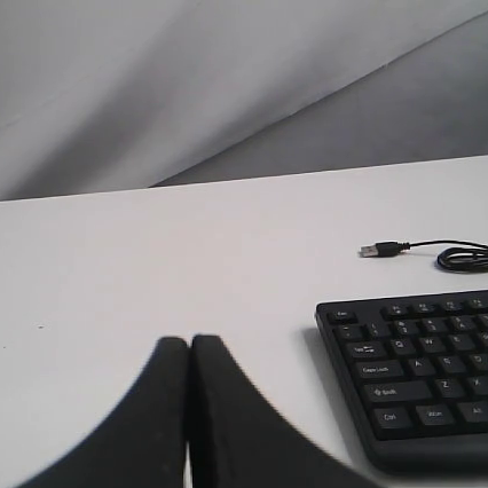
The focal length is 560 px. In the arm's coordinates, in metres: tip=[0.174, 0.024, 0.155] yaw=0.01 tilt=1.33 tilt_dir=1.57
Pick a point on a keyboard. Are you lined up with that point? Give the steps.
Keyboard: pixel (445, 375)
Spot straight below the gripper: below the image
Offset right in the image ~ 0.171 m
Offset up in the image ~ 0.169 m
Image right, in the arm's axes = (cos(yaw), sin(yaw)) = (cos(0.01), sin(0.01)) = (1.000, 0.010)
Image up, in the arm's axes = (-sin(yaw), cos(yaw)) = (-0.010, 1.000)
Move = offset right * image right + offset up * image up = 0.171 * (1.000, 0.010) + 0.169 * (-0.010, 1.000) = (0.169, 0.171) m
Target = tip + move = (0.174, 0.024) + (0.169, 0.171) = (0.343, 0.195) m
Length of the move = sqrt(0.169**2 + 0.171**2) = 0.240 m
Lined up (within 0.02 m)? 0.240 >= 0.02, so no
